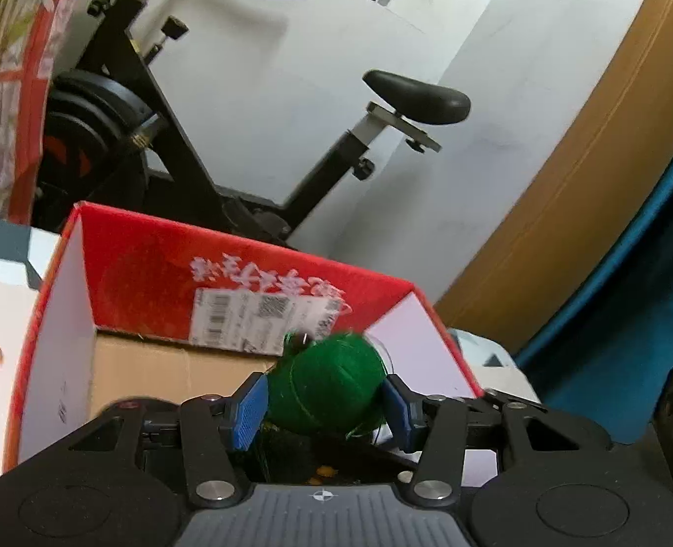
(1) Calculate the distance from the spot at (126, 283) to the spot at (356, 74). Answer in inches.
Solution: 36.9 inches
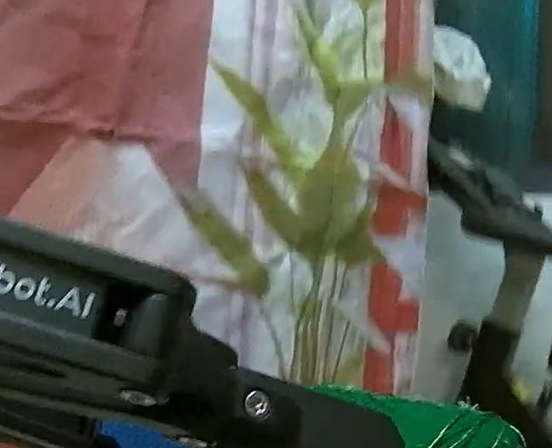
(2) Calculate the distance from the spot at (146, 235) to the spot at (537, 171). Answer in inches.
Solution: 41.4 inches
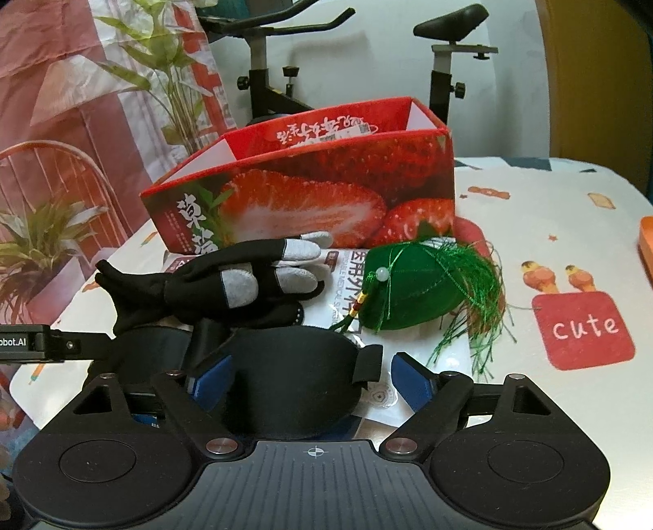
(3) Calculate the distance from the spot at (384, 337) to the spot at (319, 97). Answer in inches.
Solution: 46.9 inches
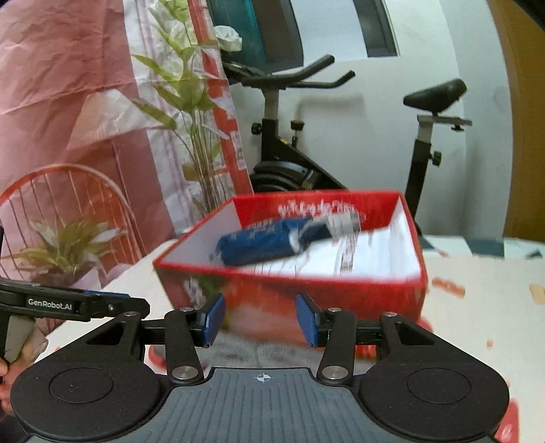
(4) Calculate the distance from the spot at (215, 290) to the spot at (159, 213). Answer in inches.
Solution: 18.0 inches
